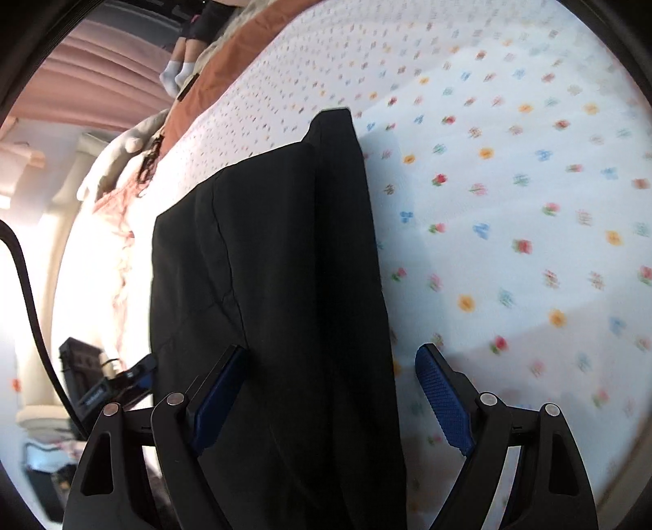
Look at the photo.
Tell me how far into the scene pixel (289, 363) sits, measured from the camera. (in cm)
9.8cm

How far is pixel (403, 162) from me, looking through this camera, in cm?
12.4cm

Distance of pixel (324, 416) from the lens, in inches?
3.6in

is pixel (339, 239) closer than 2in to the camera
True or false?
false

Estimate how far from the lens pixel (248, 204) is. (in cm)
13.1cm

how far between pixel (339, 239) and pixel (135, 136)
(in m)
1.237m

